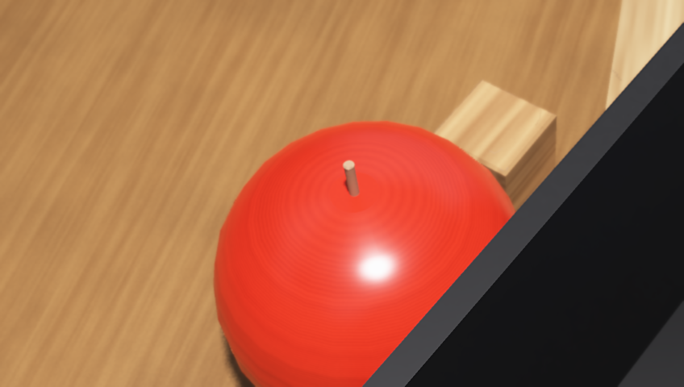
measured distance the spot at (533,260) to the cube at (505,138) = 13.1cm
measured distance the spot at (334,224) to the spot at (397,112) = 11.9cm
measured distance the spot at (251,132) to the spot at (379,203) = 12.2cm
measured distance the spot at (652,107) to the spot at (391,151) = 7.6cm
nearer to lens (the cube at (505,138) / the spot at (652,107)) = The spot at (652,107)
the spot at (334,224) distance from lens = 25.8cm
depth offset the spot at (251,132) relative to the spot at (379,203) = 11.4cm
